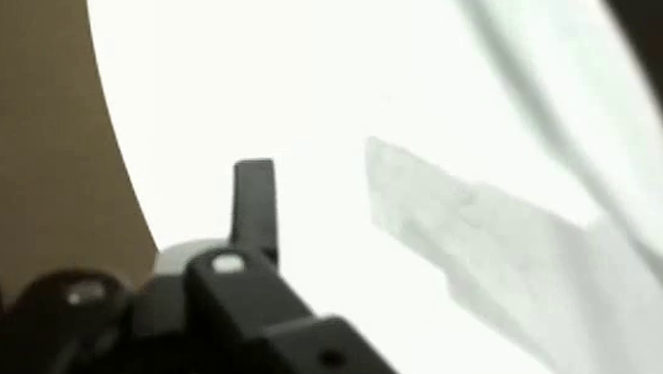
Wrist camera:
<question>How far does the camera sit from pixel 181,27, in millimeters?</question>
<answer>Approximately 221 millimeters</answer>
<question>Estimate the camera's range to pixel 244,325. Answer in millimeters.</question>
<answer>Approximately 110 millimeters</answer>
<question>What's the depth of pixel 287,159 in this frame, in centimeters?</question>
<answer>Approximately 21.6 centimeters</answer>
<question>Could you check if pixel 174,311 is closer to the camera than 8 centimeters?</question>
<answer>No</answer>
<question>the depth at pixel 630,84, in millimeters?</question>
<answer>Approximately 137 millimeters</answer>
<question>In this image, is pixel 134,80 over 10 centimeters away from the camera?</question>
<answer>Yes</answer>
